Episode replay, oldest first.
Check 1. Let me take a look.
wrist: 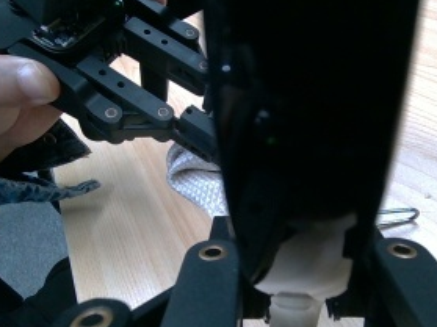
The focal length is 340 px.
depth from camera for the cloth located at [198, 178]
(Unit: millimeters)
176 mm
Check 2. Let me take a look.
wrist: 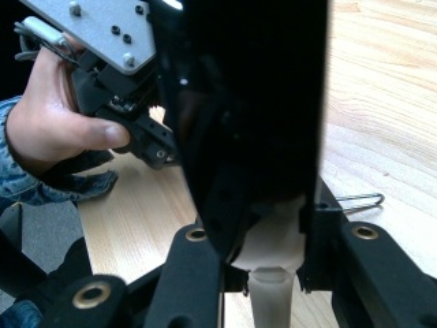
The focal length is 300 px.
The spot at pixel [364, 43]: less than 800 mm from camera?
yes
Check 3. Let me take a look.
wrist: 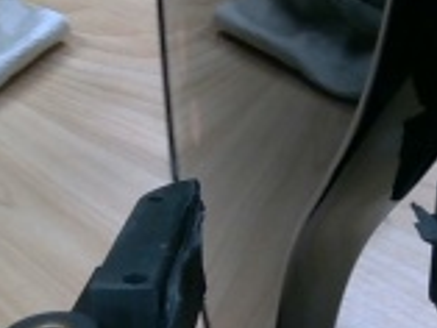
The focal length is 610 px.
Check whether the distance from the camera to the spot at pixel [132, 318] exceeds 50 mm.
yes
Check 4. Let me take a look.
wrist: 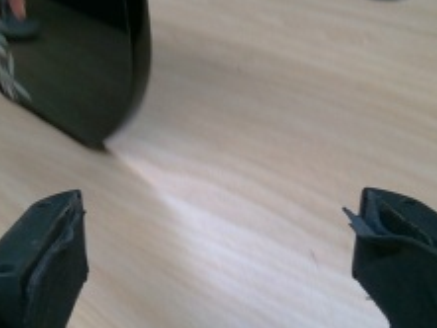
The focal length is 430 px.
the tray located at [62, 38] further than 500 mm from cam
no
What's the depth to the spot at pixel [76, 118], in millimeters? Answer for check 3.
323 mm
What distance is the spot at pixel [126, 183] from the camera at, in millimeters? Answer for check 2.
309 mm
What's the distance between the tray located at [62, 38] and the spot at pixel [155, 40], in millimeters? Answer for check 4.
147 mm
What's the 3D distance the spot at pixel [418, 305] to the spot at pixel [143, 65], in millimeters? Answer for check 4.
155 mm
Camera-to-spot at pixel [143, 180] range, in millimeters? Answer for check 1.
308 mm
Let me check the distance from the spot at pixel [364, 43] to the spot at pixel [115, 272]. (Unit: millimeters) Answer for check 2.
346 mm
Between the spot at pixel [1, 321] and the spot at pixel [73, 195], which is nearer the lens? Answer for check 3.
the spot at pixel [1, 321]
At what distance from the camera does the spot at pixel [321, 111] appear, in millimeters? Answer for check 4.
283 mm
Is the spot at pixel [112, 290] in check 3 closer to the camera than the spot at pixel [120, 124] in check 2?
yes
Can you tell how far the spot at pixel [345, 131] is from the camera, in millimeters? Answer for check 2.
254 mm
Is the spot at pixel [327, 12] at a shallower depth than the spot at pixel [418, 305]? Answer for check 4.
no
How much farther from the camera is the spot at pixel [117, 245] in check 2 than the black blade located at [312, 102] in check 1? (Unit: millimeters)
221 mm
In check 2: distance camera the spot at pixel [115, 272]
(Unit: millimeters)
243 mm
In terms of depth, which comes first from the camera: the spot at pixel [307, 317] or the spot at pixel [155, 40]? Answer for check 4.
the spot at pixel [307, 317]
